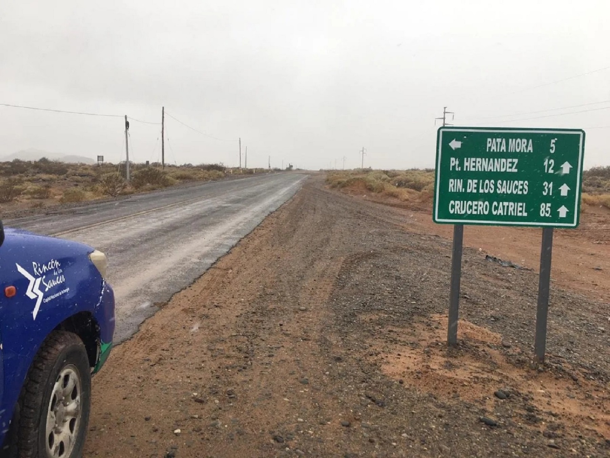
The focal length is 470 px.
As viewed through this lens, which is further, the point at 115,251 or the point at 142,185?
the point at 142,185

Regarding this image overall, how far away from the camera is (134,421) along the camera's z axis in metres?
3.21

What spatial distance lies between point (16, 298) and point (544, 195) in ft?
13.7

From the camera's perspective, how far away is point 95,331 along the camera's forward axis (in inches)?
118

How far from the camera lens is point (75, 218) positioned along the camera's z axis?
46.9 ft

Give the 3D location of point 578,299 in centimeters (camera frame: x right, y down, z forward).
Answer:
(431, 110, 741)

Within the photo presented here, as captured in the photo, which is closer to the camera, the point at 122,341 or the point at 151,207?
the point at 122,341

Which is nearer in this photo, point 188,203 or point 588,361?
point 588,361

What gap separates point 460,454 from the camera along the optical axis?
2.93 m

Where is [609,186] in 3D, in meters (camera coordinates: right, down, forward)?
(24.95, -3.51, 38.44)

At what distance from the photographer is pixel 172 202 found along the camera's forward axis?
68.6 ft

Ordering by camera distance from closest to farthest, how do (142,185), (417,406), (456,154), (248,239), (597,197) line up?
(417,406)
(456,154)
(248,239)
(597,197)
(142,185)

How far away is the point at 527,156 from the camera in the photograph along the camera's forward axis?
4.28m

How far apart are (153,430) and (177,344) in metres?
1.57

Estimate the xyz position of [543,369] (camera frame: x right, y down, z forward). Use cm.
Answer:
(219, 129, 432)

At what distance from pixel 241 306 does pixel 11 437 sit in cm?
382

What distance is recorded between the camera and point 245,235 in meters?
11.8

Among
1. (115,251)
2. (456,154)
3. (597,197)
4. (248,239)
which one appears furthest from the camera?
(597,197)

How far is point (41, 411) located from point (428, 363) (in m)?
3.17

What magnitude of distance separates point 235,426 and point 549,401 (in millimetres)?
2475

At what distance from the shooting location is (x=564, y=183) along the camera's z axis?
425 centimetres

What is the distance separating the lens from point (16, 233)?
2615 millimetres

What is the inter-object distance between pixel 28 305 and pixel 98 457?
1.15 m
